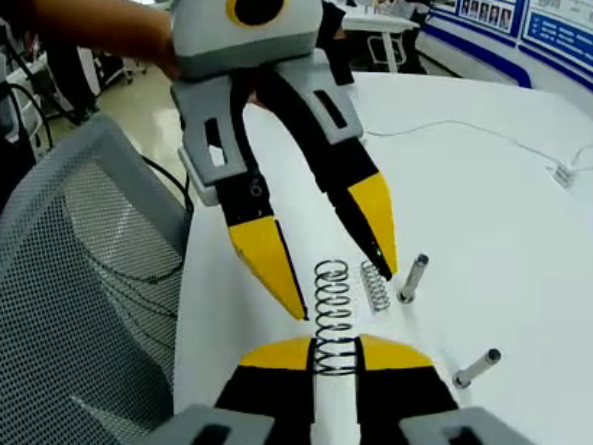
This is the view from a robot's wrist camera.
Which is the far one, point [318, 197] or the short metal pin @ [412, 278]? Point [318, 197]
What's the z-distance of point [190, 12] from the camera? 10.1 cm
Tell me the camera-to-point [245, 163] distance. 13.5 cm
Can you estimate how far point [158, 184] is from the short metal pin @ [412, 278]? 28.1 cm
